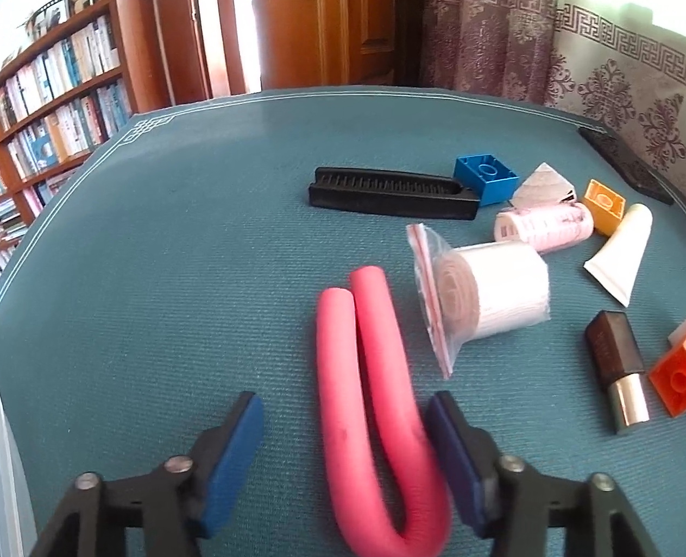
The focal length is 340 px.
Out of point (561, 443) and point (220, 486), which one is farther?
point (561, 443)

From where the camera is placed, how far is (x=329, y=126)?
301mm

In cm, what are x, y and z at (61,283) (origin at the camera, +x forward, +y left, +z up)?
(17.4, 19.8, 0.3)

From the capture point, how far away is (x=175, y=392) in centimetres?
12.3

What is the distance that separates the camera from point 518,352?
132mm

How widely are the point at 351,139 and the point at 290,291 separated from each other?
0.589 ft

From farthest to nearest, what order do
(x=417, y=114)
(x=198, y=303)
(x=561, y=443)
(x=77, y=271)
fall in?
(x=417, y=114), (x=77, y=271), (x=198, y=303), (x=561, y=443)

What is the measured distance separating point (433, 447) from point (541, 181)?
0.188 m

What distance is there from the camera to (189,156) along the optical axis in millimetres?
280

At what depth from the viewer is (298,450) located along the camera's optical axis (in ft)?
0.353

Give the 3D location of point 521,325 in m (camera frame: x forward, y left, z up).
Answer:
(0.125, -0.075, -0.018)

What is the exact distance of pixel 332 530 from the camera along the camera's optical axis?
0.088m

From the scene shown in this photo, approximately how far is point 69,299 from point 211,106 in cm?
34.1

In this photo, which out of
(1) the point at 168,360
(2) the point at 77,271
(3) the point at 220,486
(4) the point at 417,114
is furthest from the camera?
(4) the point at 417,114

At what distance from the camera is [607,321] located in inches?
4.73

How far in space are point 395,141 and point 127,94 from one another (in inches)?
37.09

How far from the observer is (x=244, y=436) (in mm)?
91

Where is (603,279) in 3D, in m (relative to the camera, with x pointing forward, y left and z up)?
(0.156, -0.156, 0.004)

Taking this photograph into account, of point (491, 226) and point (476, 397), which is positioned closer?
point (476, 397)

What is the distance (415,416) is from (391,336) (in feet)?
0.103

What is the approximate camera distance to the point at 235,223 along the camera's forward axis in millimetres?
199

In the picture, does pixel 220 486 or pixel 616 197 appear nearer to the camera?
pixel 220 486

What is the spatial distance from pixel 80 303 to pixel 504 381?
23.6 cm
